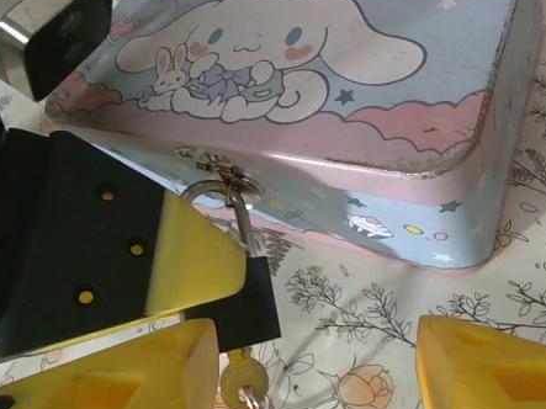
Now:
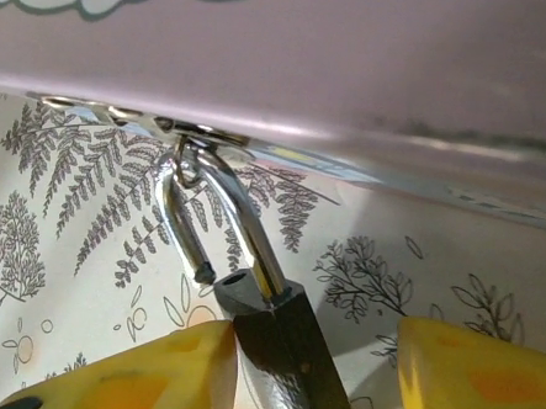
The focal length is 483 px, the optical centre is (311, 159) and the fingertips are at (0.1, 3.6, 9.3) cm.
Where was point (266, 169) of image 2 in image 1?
[261, 229]
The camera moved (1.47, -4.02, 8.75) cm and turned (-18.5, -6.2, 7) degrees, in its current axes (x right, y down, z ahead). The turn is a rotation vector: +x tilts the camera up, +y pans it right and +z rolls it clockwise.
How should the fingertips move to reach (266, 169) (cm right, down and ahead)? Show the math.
Same point in image 1: (261, 229)
Lens distortion: small
With the camera's turn undone = (261, 229) rotated by (18.5, 6.2, -7) degrees = (313, 74)
Disparity in y = 74 - 169 = -95 px
Pixels from centre = 74 - 159 = -85 px
Depth = (focal length * move down - pixels from centre * move ahead) / disparity = (483 * (-4.02) - (-85) * 8.75) / (-95) = (-1941.66 - (-743.75)) / (-95) = -1197.91 / (-95) = 12.6 cm
Right of the camera = (x - centre x) * depth / focal length = (266 - 311) * 12.6 / 483 = -1.2 cm
Down from the camera = (y - centre y) * depth / focal length = (169 - 159) * 12.6 / 483 = 0.3 cm
Offset = (right, down, depth) - fingertips = (-1.2, 0.3, 12.6) - (0.1, 3.6, 9.3) = (-1.3, -3.3, 3.3) cm
Would closing now pinch that exact spot? no
